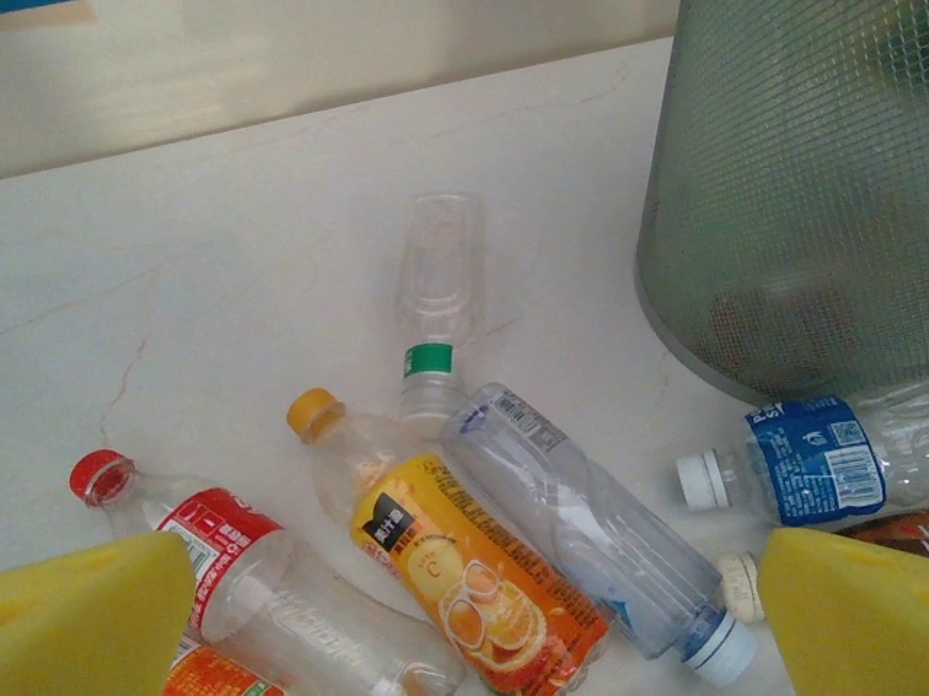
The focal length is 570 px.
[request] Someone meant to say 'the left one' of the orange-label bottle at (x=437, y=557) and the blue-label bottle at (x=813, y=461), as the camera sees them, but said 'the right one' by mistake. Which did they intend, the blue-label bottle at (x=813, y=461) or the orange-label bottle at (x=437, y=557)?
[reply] the orange-label bottle
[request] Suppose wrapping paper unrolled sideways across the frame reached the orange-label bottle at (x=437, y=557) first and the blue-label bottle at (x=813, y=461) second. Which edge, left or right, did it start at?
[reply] left
